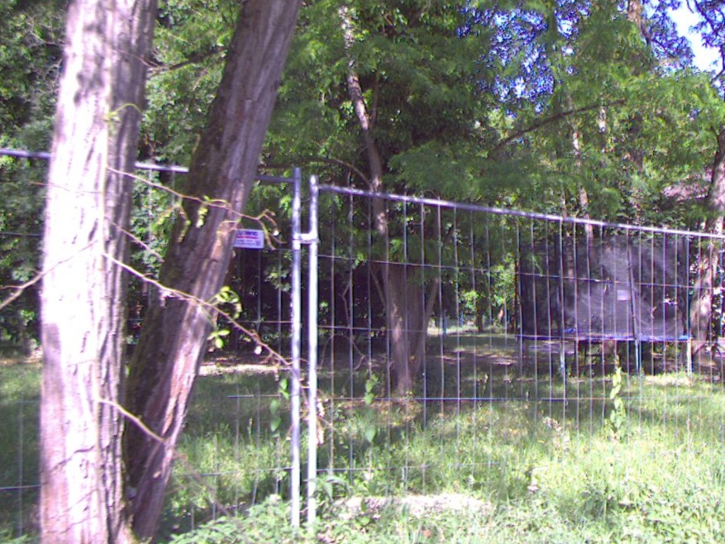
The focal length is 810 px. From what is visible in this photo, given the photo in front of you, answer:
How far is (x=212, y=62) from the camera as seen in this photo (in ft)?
12.0

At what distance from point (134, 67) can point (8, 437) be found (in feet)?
18.6

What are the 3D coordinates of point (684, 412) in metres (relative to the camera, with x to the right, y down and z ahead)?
(3.91, 1.63, 9.57)

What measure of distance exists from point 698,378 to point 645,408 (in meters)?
4.58

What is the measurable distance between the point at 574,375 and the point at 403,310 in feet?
12.9

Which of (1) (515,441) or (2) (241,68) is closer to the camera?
(2) (241,68)

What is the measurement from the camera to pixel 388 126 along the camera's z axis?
1073 centimetres

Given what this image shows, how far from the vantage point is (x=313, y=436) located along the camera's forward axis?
26.4 ft

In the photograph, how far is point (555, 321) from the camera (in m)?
15.3

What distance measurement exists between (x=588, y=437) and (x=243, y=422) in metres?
3.59

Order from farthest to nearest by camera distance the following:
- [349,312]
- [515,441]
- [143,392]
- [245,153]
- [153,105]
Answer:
1. [349,312]
2. [153,105]
3. [515,441]
4. [245,153]
5. [143,392]

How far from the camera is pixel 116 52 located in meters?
2.70

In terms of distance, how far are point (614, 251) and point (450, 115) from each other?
5636 mm

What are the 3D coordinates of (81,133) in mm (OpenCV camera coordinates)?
(-775, -368, 2354)

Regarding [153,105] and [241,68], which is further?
[153,105]

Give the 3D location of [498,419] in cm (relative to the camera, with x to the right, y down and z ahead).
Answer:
(159, 166, 935)

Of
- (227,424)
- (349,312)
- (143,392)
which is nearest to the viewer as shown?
(143,392)

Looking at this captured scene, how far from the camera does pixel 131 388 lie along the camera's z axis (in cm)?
343

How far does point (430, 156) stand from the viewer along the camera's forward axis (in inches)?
364

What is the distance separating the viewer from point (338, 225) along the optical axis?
1120cm

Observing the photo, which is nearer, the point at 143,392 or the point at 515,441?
the point at 143,392

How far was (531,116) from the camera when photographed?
1045 cm

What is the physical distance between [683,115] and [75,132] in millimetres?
7790
